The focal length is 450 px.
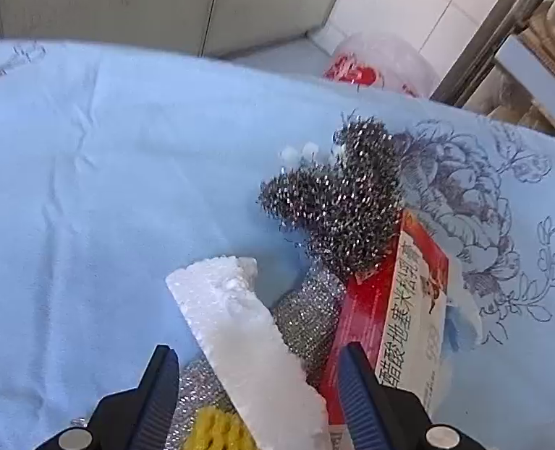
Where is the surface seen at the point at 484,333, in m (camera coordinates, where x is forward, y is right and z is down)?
(0.218, 0.113, 0.058)

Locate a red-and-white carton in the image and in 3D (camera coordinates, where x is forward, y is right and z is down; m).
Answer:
(399, 325), at (0.159, 0.045, 0.037)

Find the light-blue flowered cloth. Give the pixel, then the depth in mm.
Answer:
[11,260], 165 mm

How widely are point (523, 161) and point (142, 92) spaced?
248 millimetres

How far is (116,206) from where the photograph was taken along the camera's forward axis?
0.627 feet

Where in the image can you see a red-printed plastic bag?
[373,65]

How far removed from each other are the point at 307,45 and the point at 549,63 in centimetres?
80.9

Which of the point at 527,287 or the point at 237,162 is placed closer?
the point at 237,162

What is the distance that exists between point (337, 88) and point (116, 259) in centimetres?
16.2

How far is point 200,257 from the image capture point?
192 mm

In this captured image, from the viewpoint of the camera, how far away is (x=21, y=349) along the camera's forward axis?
0.489 ft

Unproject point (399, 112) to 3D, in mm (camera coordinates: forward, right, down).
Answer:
(260, 74, -69)

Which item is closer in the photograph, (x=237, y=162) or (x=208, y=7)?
(x=237, y=162)

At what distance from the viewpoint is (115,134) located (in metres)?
0.207

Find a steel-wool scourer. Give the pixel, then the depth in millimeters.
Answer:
[337,202], 176 millimeters

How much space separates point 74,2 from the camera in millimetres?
553

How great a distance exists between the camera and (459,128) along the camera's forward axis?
0.266 meters

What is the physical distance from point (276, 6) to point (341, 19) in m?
0.214

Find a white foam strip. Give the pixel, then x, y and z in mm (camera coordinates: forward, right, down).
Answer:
(257,383), at (142, -6, 53)

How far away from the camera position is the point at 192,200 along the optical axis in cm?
20.4

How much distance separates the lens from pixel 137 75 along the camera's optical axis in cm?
22.2

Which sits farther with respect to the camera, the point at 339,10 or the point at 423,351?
the point at 339,10
